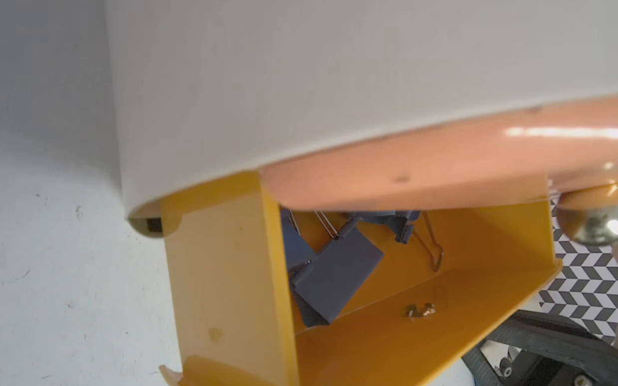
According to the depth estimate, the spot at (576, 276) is 68 cm from the camera.
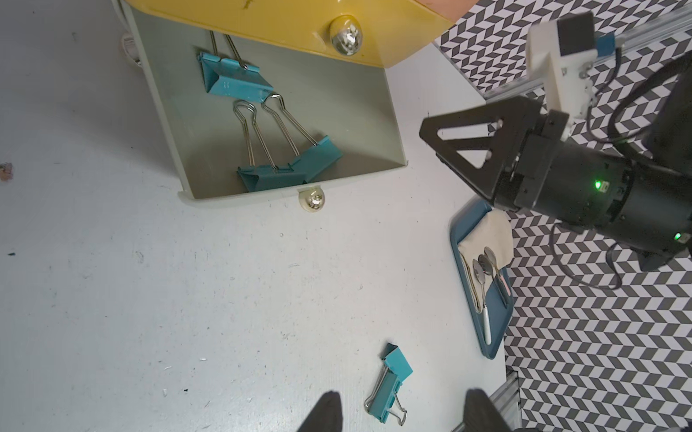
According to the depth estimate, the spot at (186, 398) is 25 cm from the camera.
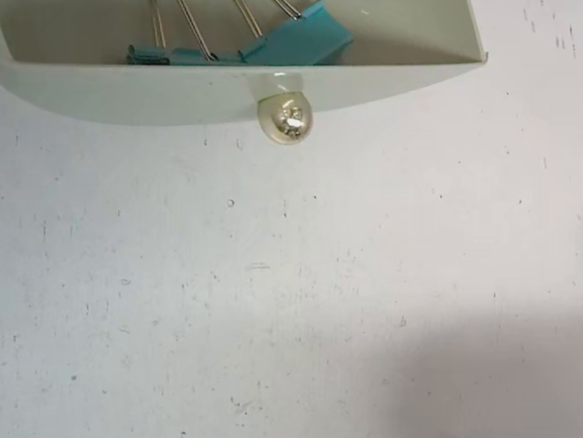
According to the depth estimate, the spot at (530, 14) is 53 cm from the camera.
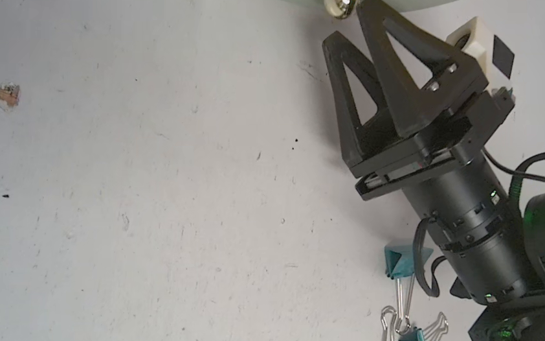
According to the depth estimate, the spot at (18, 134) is 22 cm from the camera.
